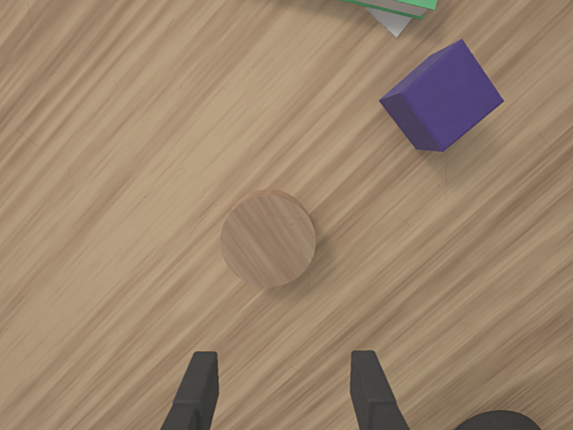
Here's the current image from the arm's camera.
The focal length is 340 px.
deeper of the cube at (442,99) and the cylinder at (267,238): cylinder
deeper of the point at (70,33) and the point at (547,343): point at (547,343)
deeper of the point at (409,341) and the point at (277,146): point at (409,341)
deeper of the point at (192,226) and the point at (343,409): point at (343,409)
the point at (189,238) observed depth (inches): 9.4
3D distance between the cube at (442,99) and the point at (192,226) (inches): 6.8
